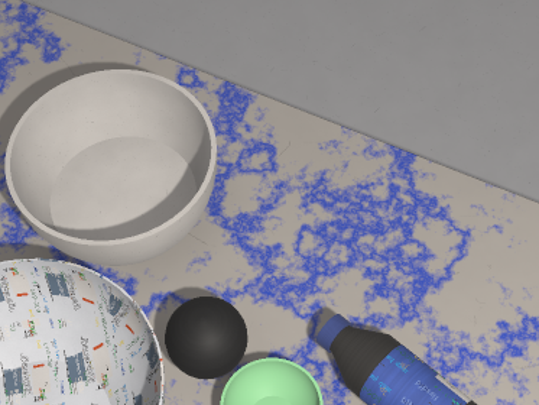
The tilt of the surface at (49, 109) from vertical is 6°.
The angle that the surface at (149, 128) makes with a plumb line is 26°.
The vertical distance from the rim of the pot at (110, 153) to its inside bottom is 2.7 inches.
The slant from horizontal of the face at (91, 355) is 38°.
